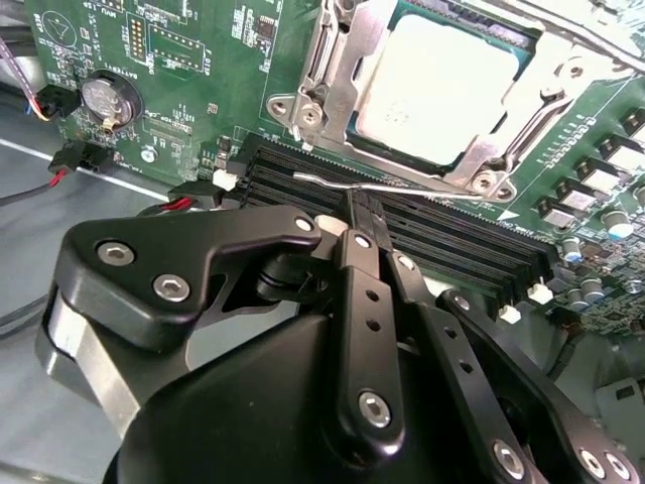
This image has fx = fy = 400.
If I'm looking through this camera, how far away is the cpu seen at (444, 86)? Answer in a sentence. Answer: The z-distance from the camera to the cpu seen at (444, 86) is 12.3 centimeters.
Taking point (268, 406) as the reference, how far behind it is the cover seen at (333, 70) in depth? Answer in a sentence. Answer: The offset in depth of the cover seen at (333, 70) relative to point (268, 406) is 6.4 centimeters.
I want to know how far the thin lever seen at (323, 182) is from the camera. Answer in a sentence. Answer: The photo places the thin lever seen at (323, 182) at a depth of 16.5 centimeters.
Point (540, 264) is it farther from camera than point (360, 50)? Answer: yes
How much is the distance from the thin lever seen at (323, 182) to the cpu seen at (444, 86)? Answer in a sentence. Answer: The real-world distance between the thin lever seen at (323, 182) and the cpu seen at (444, 86) is approximately 6.1 centimeters.
